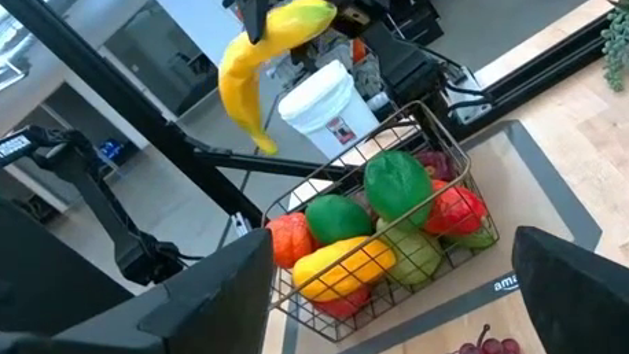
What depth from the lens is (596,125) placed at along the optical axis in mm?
510

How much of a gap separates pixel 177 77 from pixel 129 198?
1.542 meters

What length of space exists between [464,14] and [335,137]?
5.678ft

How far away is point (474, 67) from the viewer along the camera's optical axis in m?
2.638

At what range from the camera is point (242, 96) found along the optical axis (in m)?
0.384

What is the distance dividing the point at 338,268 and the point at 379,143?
419mm

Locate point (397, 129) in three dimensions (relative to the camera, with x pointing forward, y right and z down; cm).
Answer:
(82.8, 15.8, -8.9)

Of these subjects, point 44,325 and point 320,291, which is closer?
point 320,291

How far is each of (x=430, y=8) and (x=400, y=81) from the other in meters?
3.140

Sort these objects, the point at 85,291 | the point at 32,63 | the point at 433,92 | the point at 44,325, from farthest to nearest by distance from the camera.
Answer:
the point at 32,63 > the point at 85,291 > the point at 44,325 > the point at 433,92

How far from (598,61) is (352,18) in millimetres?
411

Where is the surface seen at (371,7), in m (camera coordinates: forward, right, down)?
(0.392, 0.051, -0.152)

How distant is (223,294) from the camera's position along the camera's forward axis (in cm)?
7.6

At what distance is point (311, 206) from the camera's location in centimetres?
54.7

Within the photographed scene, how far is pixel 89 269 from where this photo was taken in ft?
7.881

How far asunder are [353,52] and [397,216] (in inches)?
97.87

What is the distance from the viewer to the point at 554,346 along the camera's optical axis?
0.085 meters

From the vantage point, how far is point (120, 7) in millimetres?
5132

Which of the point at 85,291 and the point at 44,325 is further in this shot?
the point at 85,291

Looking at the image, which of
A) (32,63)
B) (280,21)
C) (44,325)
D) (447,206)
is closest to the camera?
(280,21)

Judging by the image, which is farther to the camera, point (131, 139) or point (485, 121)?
point (131, 139)

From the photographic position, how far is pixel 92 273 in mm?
2408

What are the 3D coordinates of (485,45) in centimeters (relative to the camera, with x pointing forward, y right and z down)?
(274.4, 109.5, -83.9)
